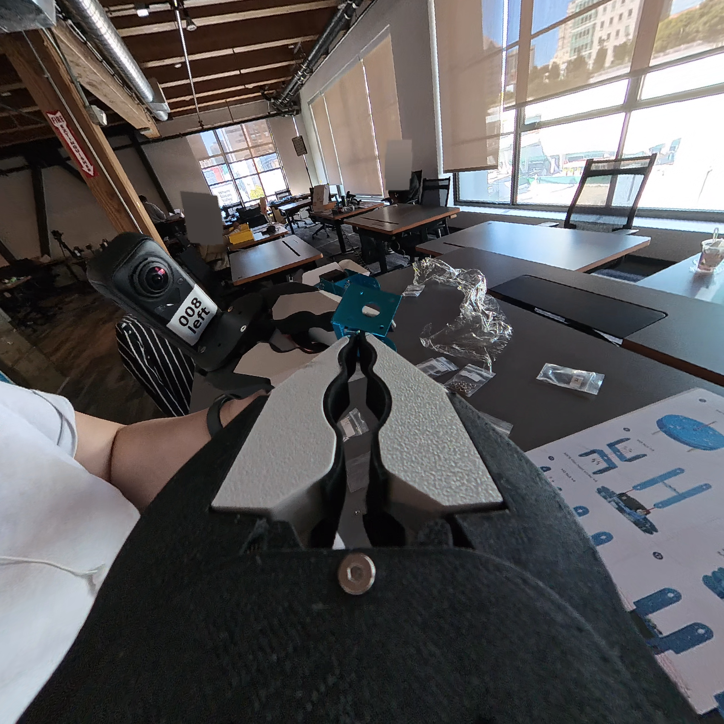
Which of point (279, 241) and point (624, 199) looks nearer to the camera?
point (624, 199)

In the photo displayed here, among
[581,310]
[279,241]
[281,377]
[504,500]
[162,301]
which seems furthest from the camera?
[279,241]

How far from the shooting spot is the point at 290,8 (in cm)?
408.6

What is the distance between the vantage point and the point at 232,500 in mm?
65

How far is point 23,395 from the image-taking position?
0.267 m

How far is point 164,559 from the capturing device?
0.056m

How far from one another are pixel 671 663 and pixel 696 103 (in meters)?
3.876

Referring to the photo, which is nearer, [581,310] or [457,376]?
[457,376]

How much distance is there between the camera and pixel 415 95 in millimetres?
4485

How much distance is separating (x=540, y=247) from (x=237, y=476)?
221.8cm

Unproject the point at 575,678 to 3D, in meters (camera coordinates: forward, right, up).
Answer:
(0.040, 0.028, -0.041)

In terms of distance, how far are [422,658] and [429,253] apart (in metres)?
2.445

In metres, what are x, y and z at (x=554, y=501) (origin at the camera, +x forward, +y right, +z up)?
(0.065, 0.041, -0.030)

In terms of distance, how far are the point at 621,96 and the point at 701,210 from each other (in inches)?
48.13

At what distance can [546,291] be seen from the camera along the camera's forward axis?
1.840ft

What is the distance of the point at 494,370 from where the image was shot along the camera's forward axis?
0.415 metres

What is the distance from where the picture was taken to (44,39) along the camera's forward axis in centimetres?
228.1
